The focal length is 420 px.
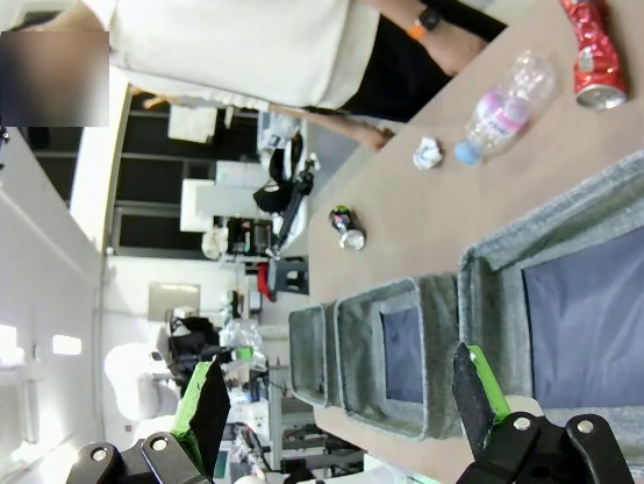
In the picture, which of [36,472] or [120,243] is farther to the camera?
[120,243]

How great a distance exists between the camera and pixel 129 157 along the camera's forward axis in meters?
5.19

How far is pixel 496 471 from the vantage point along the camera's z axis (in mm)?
76

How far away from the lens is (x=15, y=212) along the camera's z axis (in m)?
2.47

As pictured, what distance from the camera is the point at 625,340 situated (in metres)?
0.30

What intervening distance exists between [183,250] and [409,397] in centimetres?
516.0

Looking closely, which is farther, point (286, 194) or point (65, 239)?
point (65, 239)

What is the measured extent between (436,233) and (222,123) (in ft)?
17.30

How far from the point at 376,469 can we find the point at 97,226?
484.1 centimetres

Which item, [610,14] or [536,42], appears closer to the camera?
[610,14]

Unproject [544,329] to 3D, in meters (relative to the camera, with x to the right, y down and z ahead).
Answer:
(0.236, 0.092, 0.403)

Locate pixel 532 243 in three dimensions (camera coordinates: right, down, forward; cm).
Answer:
(21.0, 0.1, 38.9)

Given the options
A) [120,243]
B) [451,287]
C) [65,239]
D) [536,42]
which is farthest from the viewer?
[120,243]

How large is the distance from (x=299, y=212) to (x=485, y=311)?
4.996 feet

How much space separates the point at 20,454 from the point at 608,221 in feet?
11.01

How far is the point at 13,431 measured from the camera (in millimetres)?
2143

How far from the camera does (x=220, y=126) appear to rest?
5498 mm

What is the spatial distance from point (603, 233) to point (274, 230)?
194.1 centimetres

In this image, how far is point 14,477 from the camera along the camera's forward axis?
1.99 m

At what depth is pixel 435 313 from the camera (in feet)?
1.71

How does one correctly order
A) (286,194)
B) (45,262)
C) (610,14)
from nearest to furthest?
(610,14) → (286,194) → (45,262)

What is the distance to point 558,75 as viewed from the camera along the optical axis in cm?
39.7

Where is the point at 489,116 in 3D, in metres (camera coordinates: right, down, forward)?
(0.189, -0.142, 0.441)
